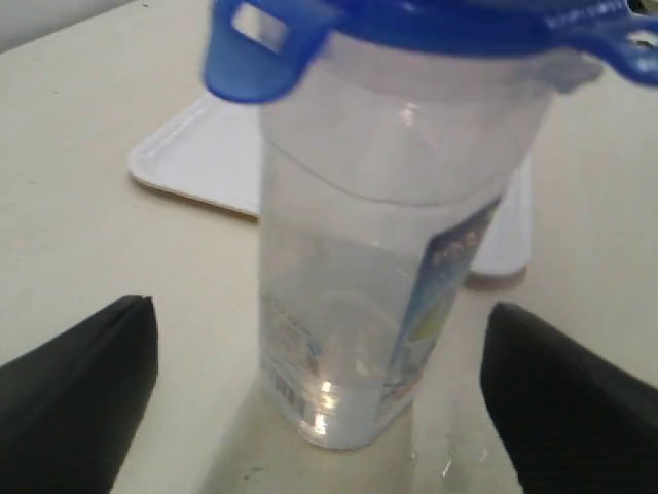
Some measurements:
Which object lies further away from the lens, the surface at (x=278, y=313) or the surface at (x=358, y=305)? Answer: surface at (x=278, y=313)
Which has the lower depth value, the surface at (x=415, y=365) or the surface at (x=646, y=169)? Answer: surface at (x=415, y=365)
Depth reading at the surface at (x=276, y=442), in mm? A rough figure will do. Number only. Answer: 201
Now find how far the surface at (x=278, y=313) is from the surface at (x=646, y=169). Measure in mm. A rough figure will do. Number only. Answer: 356
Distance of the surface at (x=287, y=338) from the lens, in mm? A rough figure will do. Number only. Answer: 173
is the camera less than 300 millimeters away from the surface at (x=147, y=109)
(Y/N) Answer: N
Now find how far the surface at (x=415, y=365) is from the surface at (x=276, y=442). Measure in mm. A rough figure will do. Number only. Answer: 65
